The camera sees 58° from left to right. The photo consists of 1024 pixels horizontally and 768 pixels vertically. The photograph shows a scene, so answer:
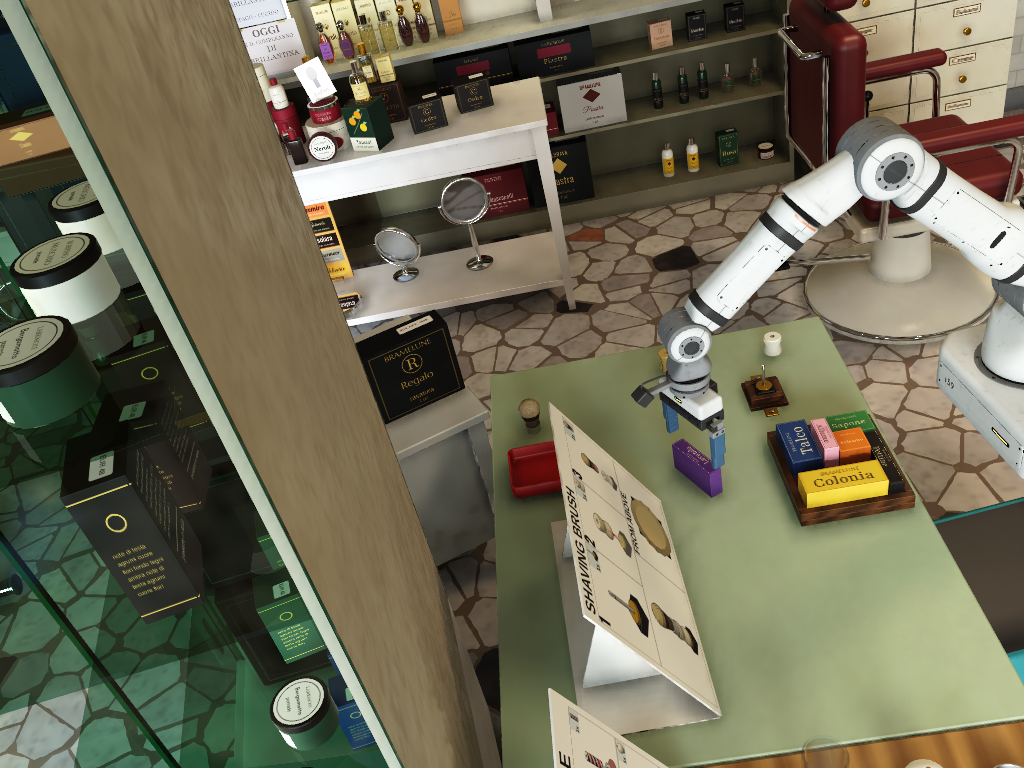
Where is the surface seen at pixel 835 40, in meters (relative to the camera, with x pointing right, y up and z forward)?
(0.864, 0.917, 2.482)

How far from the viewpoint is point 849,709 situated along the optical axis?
1.238m

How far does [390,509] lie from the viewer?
4.527 ft

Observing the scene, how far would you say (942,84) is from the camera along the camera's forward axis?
3615 mm

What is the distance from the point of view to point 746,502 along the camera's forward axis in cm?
156.2

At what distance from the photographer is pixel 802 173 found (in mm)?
3974

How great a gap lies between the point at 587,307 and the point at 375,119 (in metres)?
1.037

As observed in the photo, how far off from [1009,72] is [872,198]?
3310 millimetres

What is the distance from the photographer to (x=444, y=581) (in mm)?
2572

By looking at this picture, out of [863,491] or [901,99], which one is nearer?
[863,491]

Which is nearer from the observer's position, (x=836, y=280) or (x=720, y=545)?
(x=720, y=545)

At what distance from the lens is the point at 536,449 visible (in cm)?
174.4

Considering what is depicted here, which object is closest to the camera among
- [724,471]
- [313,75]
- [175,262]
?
[175,262]

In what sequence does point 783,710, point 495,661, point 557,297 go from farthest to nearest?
point 557,297 → point 495,661 → point 783,710

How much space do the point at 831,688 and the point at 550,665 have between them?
0.396 m

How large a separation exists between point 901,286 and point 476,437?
5.398ft

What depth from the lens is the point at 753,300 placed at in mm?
3334

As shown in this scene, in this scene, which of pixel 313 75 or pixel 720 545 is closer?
pixel 720 545

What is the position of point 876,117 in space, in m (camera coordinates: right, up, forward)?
(0.514, 0.376, 1.310)

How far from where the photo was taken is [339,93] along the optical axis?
391.7 centimetres

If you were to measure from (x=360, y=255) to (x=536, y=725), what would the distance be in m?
3.066

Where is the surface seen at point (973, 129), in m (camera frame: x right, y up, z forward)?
(1.261, 0.696, 2.540)

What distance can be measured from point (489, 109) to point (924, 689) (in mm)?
2481
